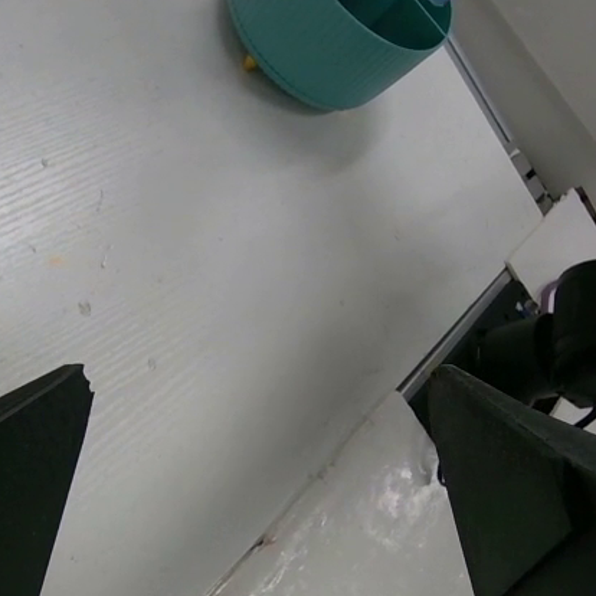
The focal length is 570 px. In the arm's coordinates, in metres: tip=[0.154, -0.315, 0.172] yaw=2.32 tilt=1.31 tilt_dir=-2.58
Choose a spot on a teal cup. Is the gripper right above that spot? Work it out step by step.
Teal cup: at (334, 29)
Where the gripper would land: (87, 447)
Gap right in the image ≈ 0.097 m
Gap up in the image ≈ 0.245 m
Image right, in the arm's axes = (cos(yaw), sin(yaw)) = (cos(2.32), sin(2.32)) = (-0.681, 0.732)
Image up, in the arm's axes = (-sin(yaw), cos(yaw)) = (-0.732, -0.681)
Move = gap right × image right + gap up × image up = 0.097 × (-0.681, 0.732) + 0.245 × (-0.732, -0.681) = (-0.245, -0.096) m
Goal = tip + move = (0.154, -0.315) + (-0.245, -0.096) = (-0.091, -0.411) m
Distance to move = √((-0.245)² + (-0.096)²) = 0.263 m
Lined up (within 0.02 m)? 0.263 ≥ 0.02, so no
